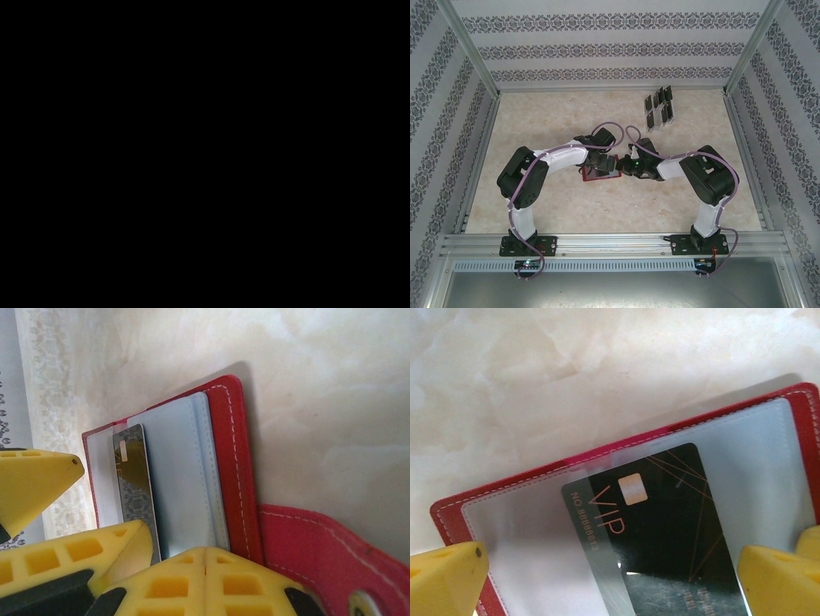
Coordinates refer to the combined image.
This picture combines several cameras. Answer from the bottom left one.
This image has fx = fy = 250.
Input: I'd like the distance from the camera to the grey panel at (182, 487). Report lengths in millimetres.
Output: Looks like 102 millimetres.
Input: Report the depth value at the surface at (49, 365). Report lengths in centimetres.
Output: Roughly 30.4 centimetres from the viewpoint.
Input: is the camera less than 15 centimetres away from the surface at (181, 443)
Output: yes
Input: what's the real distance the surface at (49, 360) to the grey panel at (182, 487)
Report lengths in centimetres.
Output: It's about 29.5 centimetres.
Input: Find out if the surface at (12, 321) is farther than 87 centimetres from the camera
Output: no
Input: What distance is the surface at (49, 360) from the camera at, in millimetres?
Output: Its depth is about 297 millimetres.
